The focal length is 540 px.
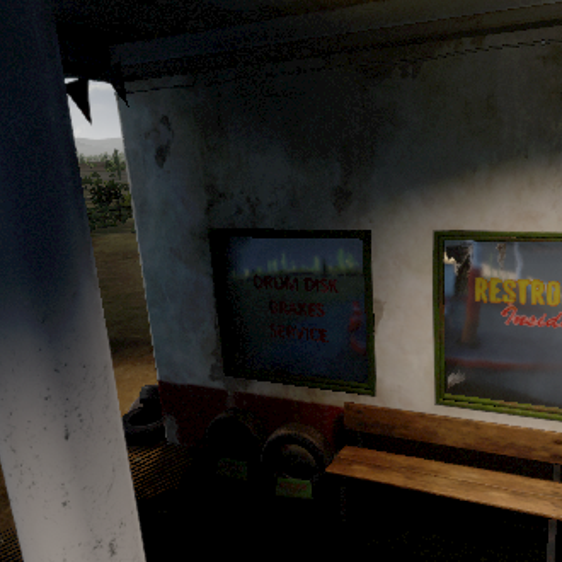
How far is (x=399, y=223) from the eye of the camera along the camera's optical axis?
4.61 metres

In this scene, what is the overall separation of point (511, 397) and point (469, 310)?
846mm

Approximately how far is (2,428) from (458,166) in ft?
12.4

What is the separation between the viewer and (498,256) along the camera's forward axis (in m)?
4.29

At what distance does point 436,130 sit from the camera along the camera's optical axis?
4272 millimetres

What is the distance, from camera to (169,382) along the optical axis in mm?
6428

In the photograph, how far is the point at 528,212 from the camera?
159 inches

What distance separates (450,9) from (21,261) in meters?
3.70

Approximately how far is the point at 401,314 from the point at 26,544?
3807 mm

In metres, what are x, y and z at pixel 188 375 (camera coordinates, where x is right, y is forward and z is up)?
(-1.00, 6.26, -1.07)

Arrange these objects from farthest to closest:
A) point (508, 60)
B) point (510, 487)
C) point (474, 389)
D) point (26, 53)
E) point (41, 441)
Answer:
point (474, 389)
point (510, 487)
point (508, 60)
point (41, 441)
point (26, 53)

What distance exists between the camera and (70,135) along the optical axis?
1.30m

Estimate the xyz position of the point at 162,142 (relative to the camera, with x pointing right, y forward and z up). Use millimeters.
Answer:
(-1142, 5682, 1380)

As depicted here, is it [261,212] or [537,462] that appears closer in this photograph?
[537,462]

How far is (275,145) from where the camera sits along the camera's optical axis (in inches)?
199

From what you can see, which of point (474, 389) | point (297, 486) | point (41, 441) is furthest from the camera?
point (297, 486)

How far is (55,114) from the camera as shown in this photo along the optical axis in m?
1.24

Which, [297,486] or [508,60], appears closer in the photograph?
[508,60]

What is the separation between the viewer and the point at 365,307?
4.95 meters

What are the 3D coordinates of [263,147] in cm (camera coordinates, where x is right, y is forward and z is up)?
(-13, 511, 123)

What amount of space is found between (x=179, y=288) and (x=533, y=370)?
144 inches

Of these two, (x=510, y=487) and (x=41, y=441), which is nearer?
(x=41, y=441)

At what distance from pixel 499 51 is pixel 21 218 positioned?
380 cm
